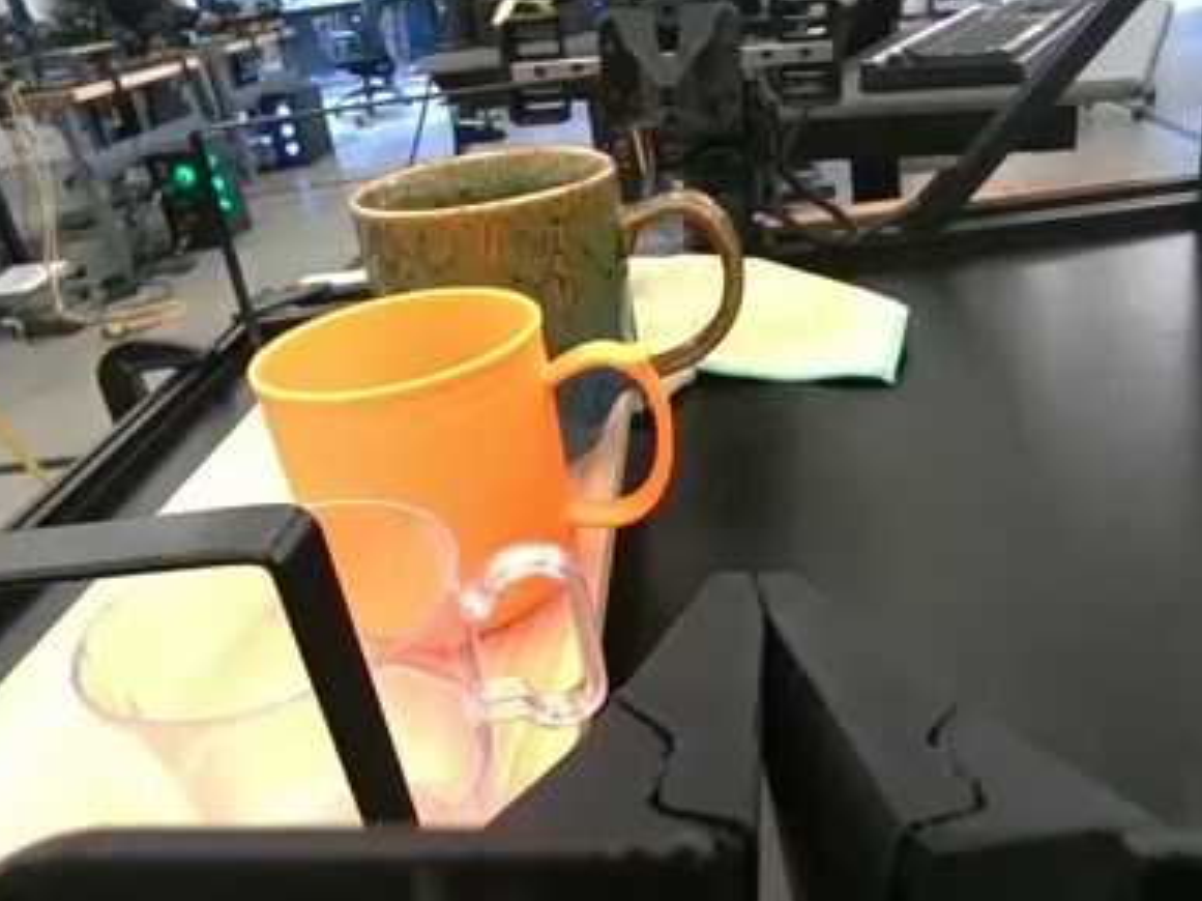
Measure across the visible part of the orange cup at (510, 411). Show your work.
Actual size: about 10.8 cm
Edge pixels: (287, 479), (652, 368)
Apparent size = sqrt((652 - 287)^2 + (479 - 368)^2) = 382 px
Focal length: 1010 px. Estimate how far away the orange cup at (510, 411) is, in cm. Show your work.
Distance from the camera = focal length * actual size / apparent size = 1010 * 10.8 / 382 = 28.6 cm
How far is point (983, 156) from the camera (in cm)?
68.6
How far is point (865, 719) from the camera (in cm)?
7.1
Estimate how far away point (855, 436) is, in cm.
48.4
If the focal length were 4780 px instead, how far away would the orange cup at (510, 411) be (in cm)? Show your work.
Distance from the camera = focal length * actual size / apparent size = 4780 * 10.8 / 382 = 135.1 cm
